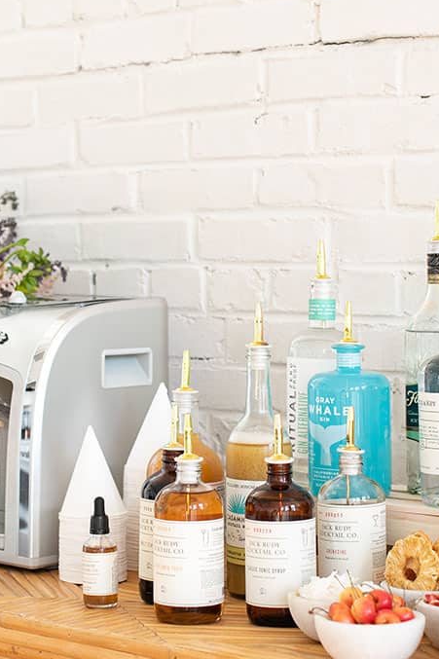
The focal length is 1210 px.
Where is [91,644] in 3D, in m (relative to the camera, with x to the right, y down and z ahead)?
(-0.12, 0.30, 1.17)

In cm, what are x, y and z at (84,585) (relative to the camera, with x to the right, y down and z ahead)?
(-14, 26, 127)

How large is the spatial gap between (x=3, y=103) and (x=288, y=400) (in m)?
0.78

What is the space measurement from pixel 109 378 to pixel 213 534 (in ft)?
1.19

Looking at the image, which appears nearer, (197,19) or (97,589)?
(97,589)

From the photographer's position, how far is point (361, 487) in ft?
3.97

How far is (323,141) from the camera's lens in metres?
1.59

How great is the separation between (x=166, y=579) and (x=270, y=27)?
785 millimetres

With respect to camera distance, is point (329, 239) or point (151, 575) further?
point (329, 239)

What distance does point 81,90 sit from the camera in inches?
71.1

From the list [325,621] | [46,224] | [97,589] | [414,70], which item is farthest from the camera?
[46,224]

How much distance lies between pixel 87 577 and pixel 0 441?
34 cm

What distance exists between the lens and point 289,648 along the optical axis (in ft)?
3.69

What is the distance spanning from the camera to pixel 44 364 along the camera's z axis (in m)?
1.40

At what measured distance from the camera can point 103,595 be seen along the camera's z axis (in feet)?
4.14

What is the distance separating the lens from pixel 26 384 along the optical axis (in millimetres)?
1394

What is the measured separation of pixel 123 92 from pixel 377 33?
0.42 m

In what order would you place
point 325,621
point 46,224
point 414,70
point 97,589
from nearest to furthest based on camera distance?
point 325,621, point 97,589, point 414,70, point 46,224

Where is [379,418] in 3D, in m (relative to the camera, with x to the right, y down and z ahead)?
(0.17, 0.10, 1.33)

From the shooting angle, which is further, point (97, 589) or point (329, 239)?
point (329, 239)

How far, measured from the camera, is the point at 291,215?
1.62 meters

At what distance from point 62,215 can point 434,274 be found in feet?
2.36

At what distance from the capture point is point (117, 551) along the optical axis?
1312mm
